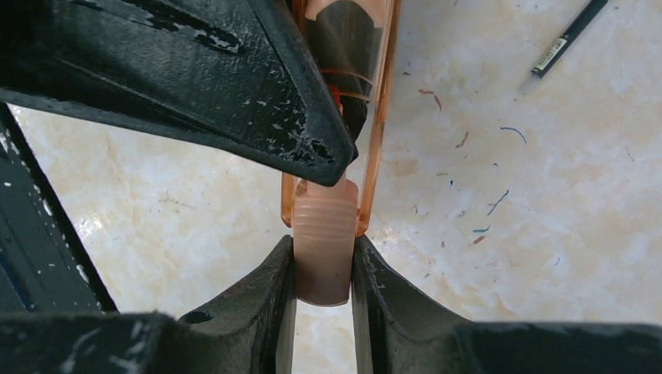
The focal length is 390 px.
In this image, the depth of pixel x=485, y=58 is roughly 279 mm.
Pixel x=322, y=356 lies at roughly 323 mm from the camera.
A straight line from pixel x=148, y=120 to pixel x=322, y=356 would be 293 mm long.
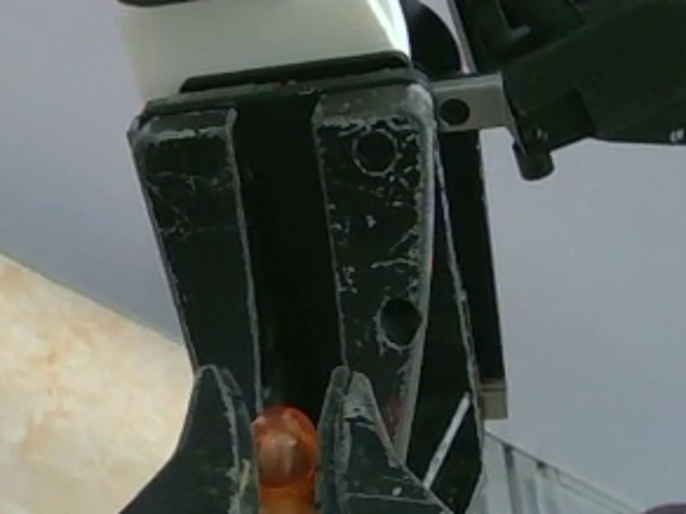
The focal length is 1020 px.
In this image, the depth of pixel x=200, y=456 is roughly 109 mm.
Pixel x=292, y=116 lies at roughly 202 mm from the camera.
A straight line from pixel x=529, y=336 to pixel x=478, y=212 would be 540 mm long.
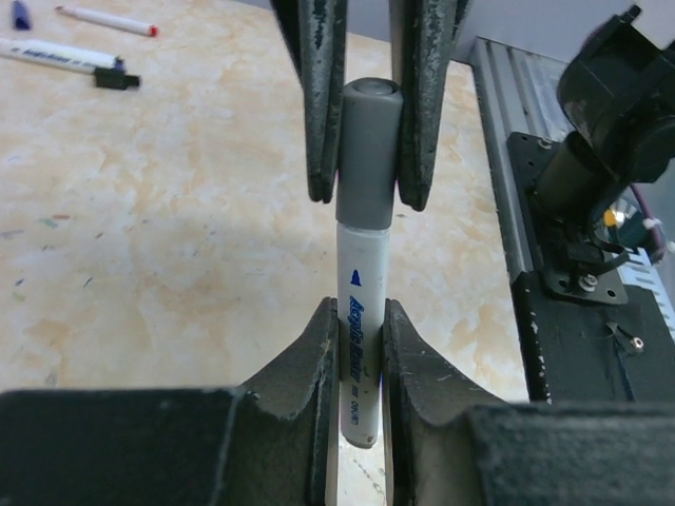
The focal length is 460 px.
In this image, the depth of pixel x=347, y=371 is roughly 127 mm.
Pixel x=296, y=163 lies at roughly 368 mm from the camera.
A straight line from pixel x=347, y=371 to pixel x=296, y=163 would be 265 mm long.
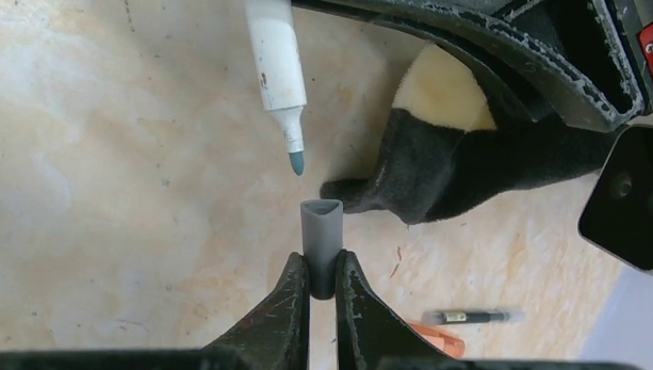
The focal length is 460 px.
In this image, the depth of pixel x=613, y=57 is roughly 107 mm.
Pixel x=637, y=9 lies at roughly 105 mm from the camera.
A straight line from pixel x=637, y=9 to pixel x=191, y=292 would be 204 mm long.
